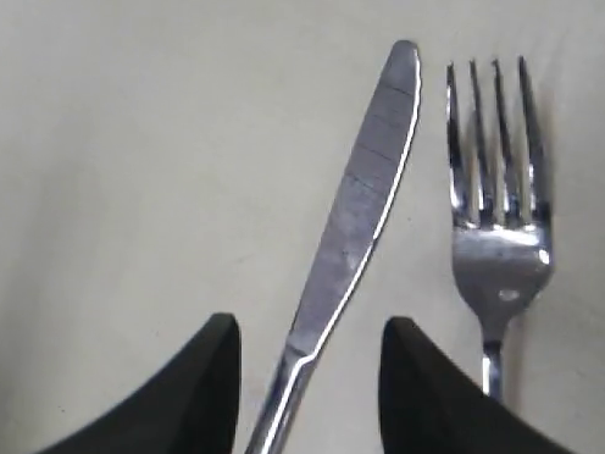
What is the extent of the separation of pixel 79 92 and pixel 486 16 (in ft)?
0.50

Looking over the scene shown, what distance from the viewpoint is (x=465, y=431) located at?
77 millimetres

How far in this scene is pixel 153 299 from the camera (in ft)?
0.73

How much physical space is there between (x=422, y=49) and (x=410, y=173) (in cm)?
3.4

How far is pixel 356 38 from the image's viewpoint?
0.569ft

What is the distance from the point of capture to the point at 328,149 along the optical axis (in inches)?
7.16

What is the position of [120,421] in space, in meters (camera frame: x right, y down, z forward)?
(-0.023, 0.024, 0.077)

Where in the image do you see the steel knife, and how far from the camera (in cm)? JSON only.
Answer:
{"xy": [350, 232], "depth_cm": 18.1}

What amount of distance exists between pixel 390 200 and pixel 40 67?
15.4 centimetres

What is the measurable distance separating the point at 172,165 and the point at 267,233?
0.147 ft

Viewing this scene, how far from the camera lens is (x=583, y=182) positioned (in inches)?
5.93

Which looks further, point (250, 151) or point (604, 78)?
point (250, 151)

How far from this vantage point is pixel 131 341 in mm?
229

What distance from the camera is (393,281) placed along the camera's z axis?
177 millimetres

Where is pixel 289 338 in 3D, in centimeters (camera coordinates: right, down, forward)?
(-0.4, 3.6, 19.6)

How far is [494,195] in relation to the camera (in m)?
0.16

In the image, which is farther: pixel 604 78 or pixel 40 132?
pixel 40 132
